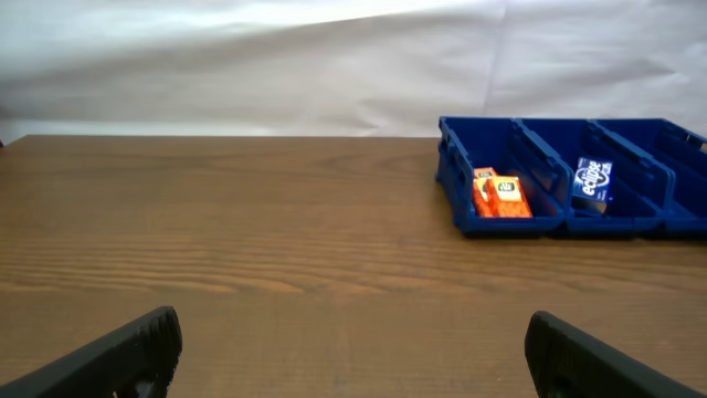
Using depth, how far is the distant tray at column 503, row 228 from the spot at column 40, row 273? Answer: 45.4 centimetres
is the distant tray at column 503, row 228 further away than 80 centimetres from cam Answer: no
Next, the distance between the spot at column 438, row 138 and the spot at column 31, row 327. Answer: 55.5 centimetres
